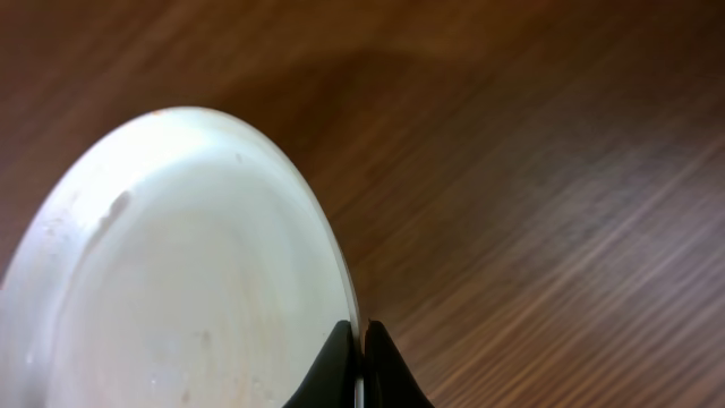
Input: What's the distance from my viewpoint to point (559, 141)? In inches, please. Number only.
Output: 8.1
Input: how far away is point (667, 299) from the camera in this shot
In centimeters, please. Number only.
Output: 21.2
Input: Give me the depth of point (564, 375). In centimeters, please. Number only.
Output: 21.6
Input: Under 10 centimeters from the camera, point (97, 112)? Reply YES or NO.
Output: NO
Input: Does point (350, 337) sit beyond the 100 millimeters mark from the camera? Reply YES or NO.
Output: NO
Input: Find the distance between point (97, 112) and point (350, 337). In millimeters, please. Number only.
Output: 207
